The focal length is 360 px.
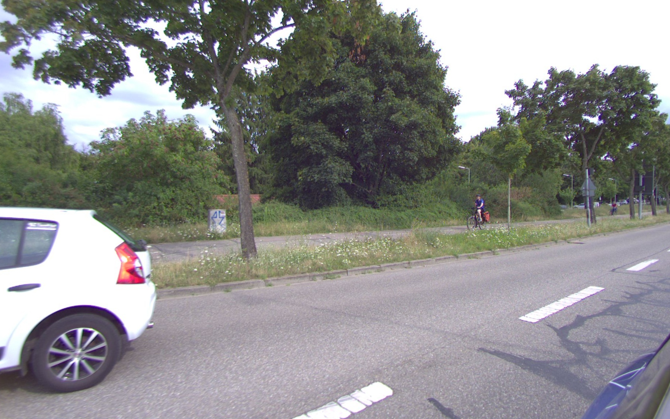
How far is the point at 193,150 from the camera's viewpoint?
1686 cm

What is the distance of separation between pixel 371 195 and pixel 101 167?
42.2ft

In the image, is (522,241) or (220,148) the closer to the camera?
(522,241)

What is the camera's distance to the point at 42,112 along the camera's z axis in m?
33.1

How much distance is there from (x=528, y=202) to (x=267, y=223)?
25308mm

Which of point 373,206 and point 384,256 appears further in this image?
point 373,206

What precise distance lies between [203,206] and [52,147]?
92.4 feet

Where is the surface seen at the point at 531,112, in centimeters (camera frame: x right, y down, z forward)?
(1299, -620, 2402)

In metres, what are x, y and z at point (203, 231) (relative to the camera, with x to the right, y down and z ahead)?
(-4.77, 0.78, 13.06)

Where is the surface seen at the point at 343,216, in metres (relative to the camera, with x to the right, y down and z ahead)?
(0.40, 0.31, 17.78)

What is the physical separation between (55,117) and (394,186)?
33.6m

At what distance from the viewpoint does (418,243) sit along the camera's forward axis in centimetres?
1146

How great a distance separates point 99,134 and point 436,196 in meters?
17.7

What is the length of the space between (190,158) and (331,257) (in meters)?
11.1

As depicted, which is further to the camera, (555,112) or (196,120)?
(555,112)

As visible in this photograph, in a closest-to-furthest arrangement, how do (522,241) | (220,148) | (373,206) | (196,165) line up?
(522,241) < (196,165) < (373,206) < (220,148)

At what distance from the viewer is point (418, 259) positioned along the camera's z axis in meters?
9.65

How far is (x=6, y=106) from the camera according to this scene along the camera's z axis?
108 feet

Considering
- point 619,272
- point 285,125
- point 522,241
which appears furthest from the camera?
point 285,125

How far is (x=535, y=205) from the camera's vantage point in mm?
31418

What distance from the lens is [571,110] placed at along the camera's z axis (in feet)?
72.4

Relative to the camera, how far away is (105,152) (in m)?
14.0

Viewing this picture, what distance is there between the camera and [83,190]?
44.5 feet
